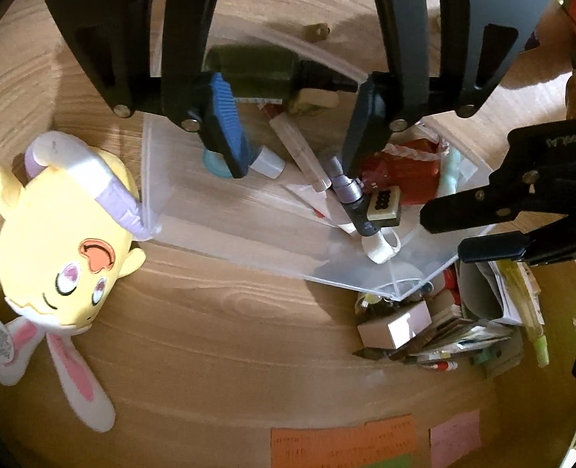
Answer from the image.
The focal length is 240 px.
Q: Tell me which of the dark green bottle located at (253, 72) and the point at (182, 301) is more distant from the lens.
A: point at (182, 301)
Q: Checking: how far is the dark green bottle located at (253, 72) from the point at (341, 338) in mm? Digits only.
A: 309
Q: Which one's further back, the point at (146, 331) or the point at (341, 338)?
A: point at (341, 338)
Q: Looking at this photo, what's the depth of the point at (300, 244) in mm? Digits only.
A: 226
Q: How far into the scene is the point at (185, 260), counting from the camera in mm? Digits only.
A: 298
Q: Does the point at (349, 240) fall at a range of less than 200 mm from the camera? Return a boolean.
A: false
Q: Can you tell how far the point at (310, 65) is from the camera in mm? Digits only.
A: 119
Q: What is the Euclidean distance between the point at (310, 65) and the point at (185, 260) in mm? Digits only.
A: 268
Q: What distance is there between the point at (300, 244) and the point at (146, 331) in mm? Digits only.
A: 198
